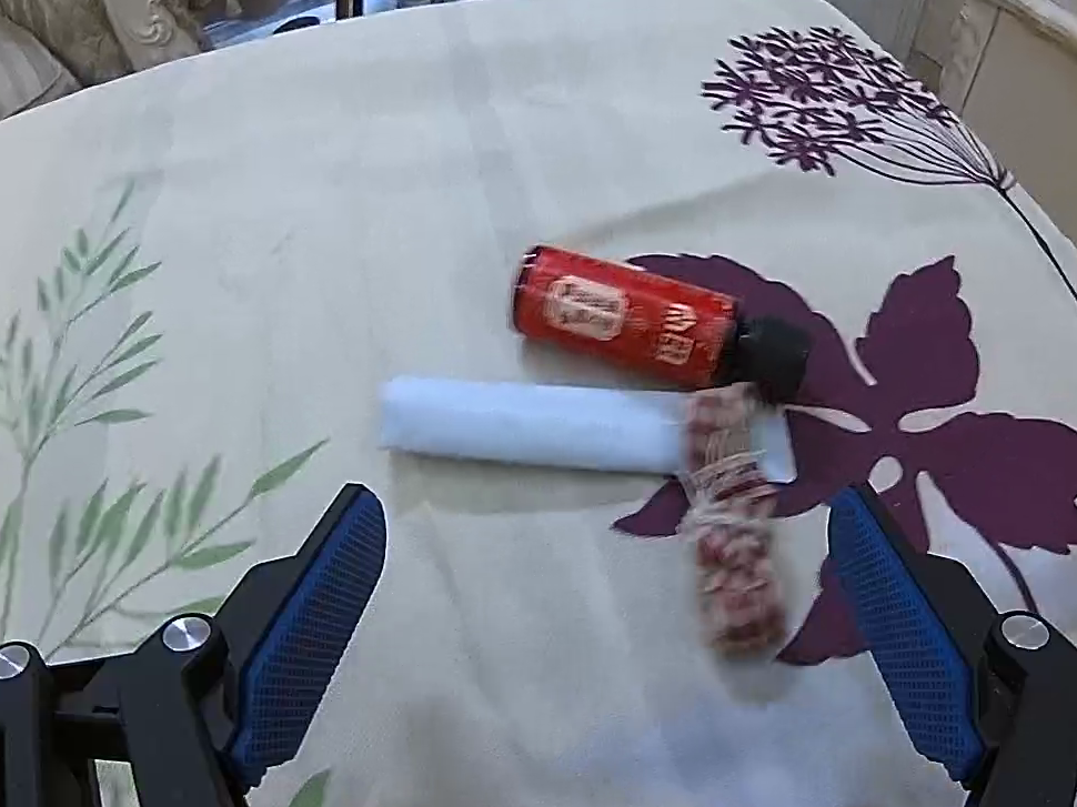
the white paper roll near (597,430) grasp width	0.018 m.
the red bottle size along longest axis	0.071 m.
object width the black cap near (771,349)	0.017 m.
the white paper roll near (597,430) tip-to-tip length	0.067 m.
